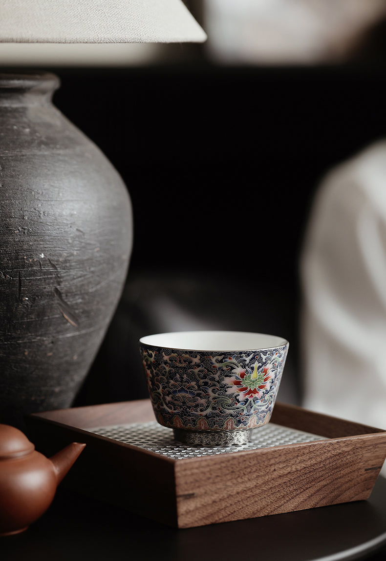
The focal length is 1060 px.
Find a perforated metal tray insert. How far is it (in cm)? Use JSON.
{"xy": [179, 451], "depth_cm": 53.2}
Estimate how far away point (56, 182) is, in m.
0.59
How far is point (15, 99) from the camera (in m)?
0.61
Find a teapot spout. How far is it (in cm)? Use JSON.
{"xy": [66, 459], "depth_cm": 50.6}
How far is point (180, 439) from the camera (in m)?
0.55
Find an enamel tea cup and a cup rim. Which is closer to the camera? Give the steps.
Enamel tea cup: pixel (213, 382), depth ≈ 51.2 cm
Cup rim: pixel (225, 349), depth ≈ 58.9 cm
Comparison: 51.2 < 58.9
Answer: enamel tea cup
